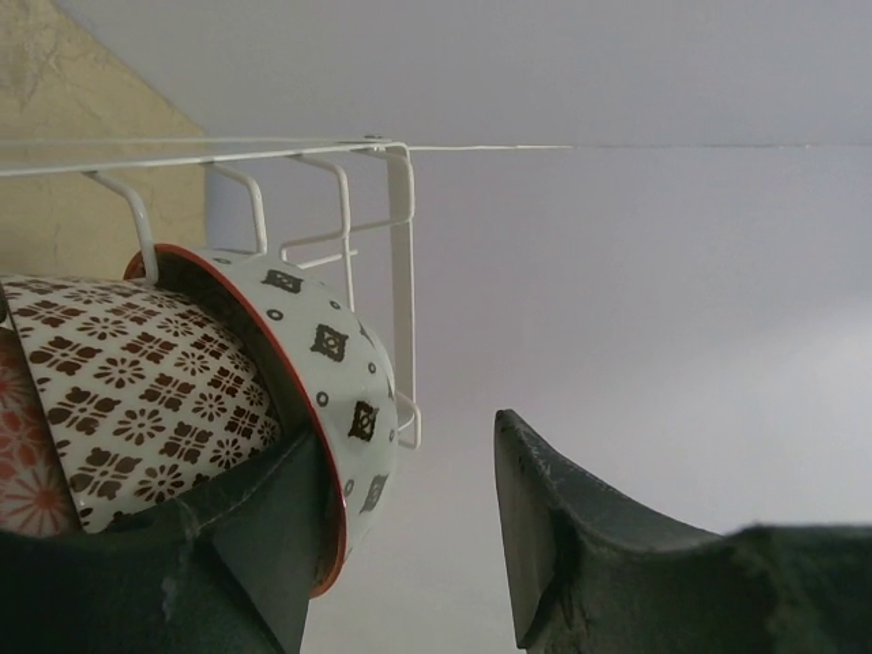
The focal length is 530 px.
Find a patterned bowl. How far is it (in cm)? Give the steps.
Position in the image: (156, 401)
Opposite edges: (43, 406), (236, 339)
Apparent size = √((236 − 43)² + (406 − 339)²) = 204 px
Physical size ≈ 4.5 cm
Distance = focal length × physical size / apparent size = 530 × 4.5 / 204 = 11.7 cm
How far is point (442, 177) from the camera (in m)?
0.555
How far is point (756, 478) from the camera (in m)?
0.551
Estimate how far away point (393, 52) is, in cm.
37.4
